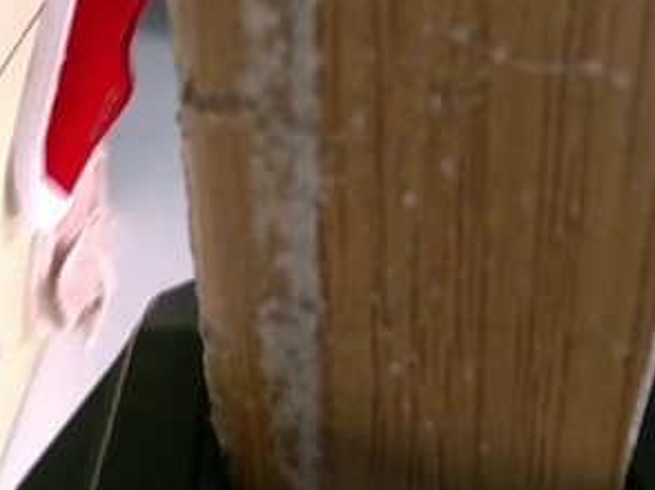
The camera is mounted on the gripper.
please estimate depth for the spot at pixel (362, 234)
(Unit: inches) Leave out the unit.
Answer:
2.1
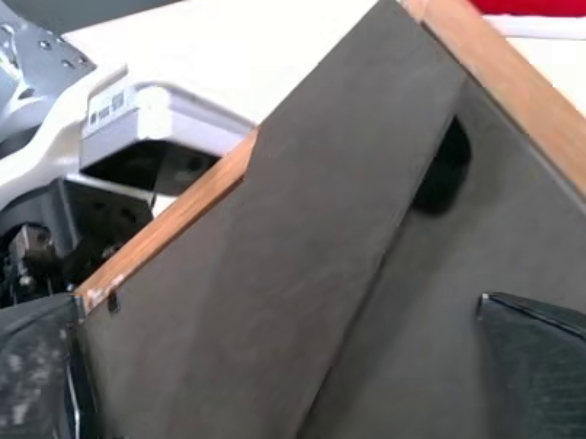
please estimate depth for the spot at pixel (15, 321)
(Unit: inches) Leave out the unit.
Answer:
3.0
